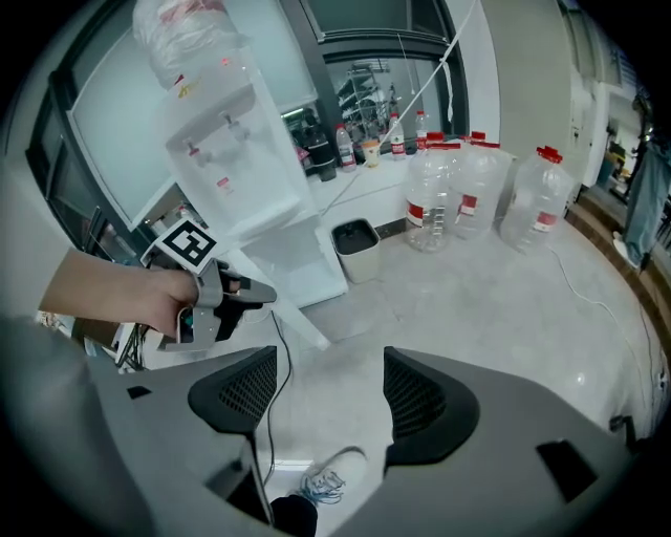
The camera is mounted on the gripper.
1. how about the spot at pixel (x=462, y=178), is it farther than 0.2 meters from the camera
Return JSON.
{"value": true}
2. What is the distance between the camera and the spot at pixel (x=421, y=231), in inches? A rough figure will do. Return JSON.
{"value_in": 25}
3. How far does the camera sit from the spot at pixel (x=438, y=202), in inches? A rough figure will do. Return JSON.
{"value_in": 21}
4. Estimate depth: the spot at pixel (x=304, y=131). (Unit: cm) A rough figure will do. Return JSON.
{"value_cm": 54}
